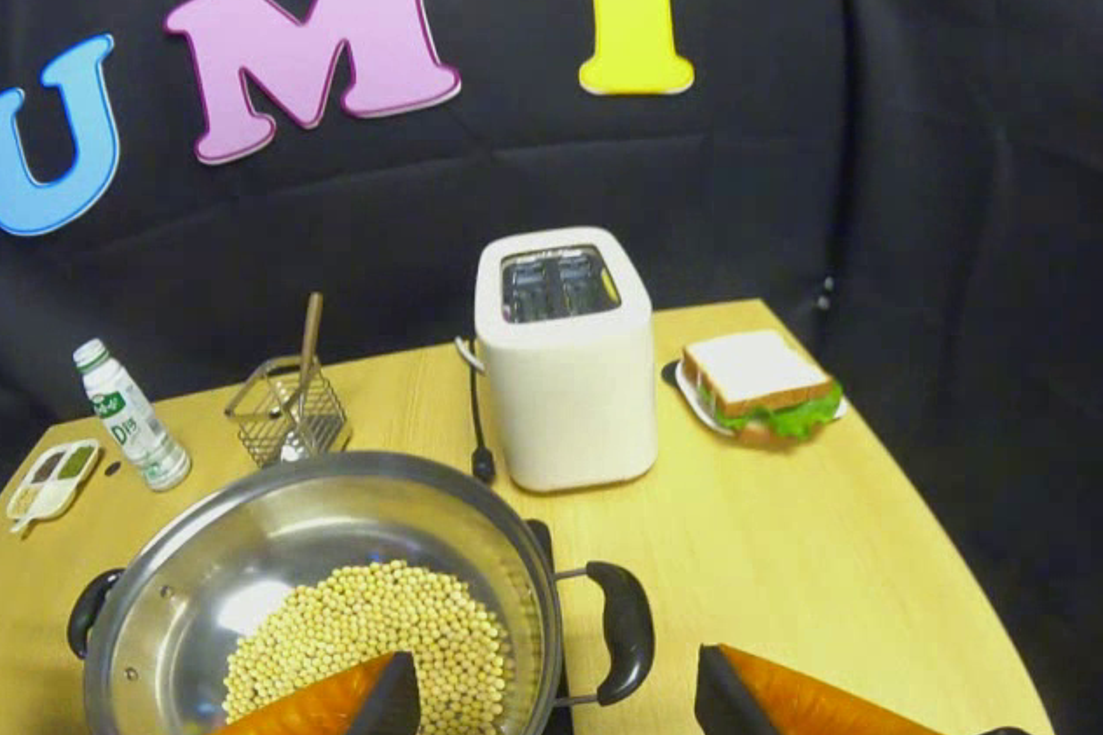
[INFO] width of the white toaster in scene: 11.5 cm.
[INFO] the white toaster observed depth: 37.7 cm.
